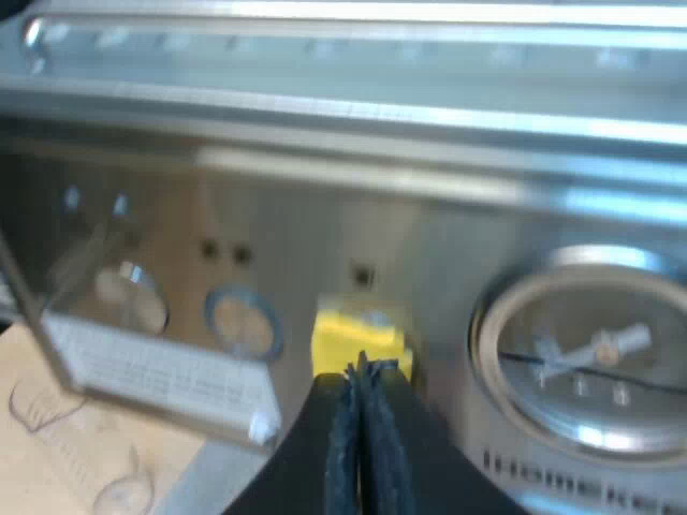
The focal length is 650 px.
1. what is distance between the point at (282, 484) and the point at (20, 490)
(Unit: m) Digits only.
0.473
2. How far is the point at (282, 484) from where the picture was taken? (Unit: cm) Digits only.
7.4
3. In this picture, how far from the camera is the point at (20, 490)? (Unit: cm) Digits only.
46.7
